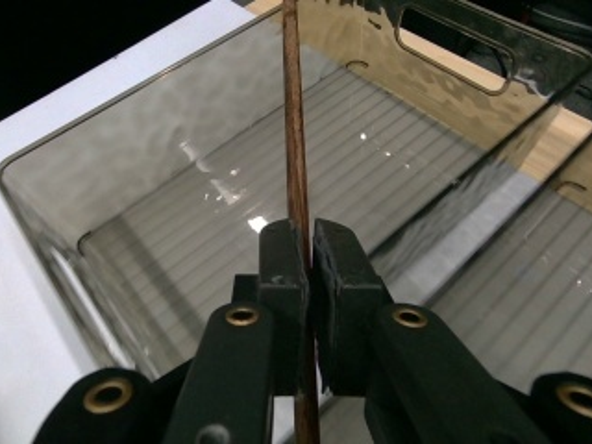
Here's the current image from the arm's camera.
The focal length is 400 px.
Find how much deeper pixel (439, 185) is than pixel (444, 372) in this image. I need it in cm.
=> 20.1 centimeters
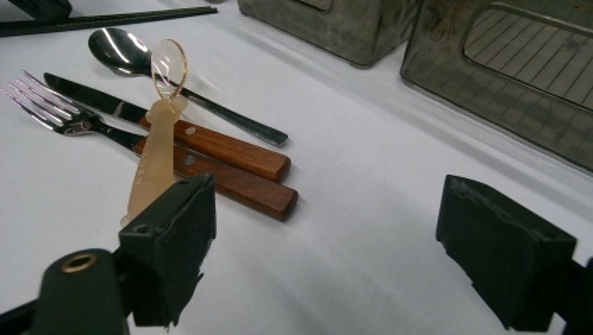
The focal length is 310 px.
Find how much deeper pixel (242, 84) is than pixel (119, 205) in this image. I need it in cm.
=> 6.1 centimeters
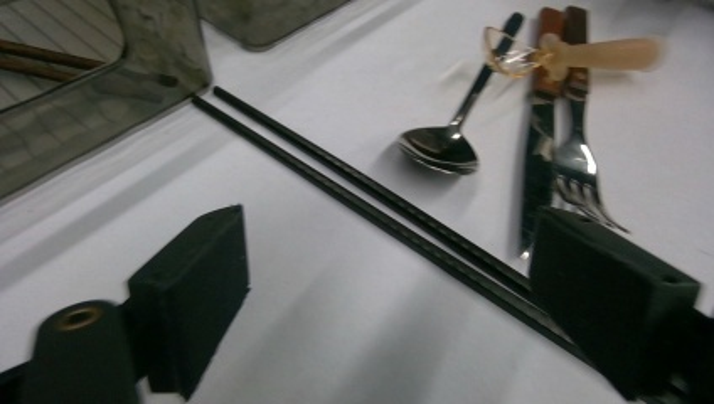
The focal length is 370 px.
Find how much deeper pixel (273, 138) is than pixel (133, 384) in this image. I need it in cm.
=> 11.9 centimeters
